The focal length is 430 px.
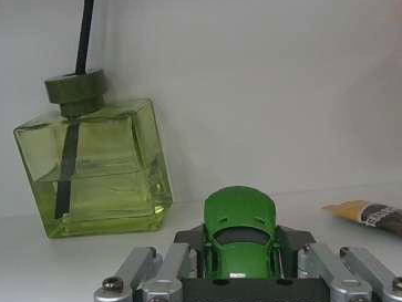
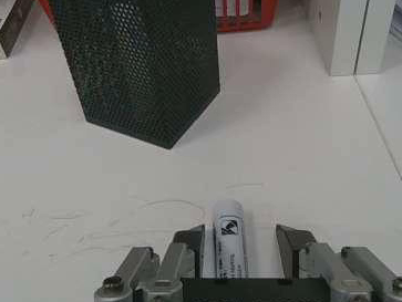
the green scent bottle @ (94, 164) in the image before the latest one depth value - 11.4 in
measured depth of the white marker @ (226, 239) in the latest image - 8.1 in
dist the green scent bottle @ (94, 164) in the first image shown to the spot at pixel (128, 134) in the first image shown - 1.3 in
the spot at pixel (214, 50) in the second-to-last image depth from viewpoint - 11.8 in
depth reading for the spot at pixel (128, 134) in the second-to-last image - 11.0 in
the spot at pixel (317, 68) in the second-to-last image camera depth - 11.5 in
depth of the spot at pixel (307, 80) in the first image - 11.6 in
